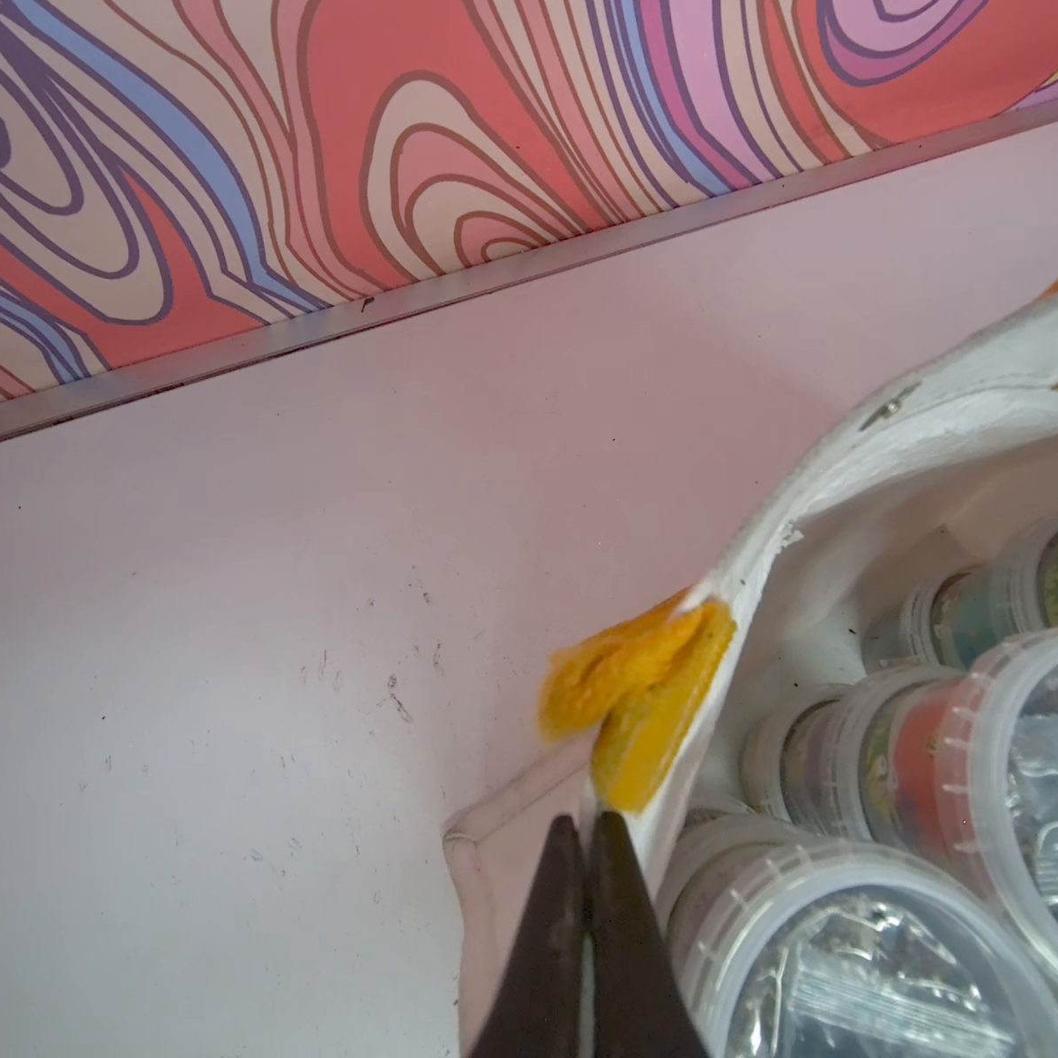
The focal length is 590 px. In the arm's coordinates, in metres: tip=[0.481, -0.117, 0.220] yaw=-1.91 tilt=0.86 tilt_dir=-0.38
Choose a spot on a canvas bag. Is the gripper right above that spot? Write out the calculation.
Canvas bag: at (874, 440)
Spot straight below the gripper: (555, 803)
Error right in the picture ≈ 0.061 m
Error up in the picture ≈ 0.071 m
Picture right, in the arm's axes = (cos(yaw), sin(yaw)) = (cos(-1.91), sin(-1.91)) = (-0.333, -0.943)
Picture up, in the arm's axes = (-sin(yaw), cos(yaw)) = (0.943, -0.333)
Move = error right * picture right + error up * picture up = 0.061 * (-0.333, -0.943) + 0.071 * (0.943, -0.333) = (0.047, -0.081) m
New position = tip + move = (0.481, -0.117) + (0.047, -0.081) = (0.528, -0.198) m
Distance to move = sqrt(0.047^2 + (-0.081)^2) = 0.094 m
Lined up (within 0.02 m)? 0.094 >= 0.02, so no
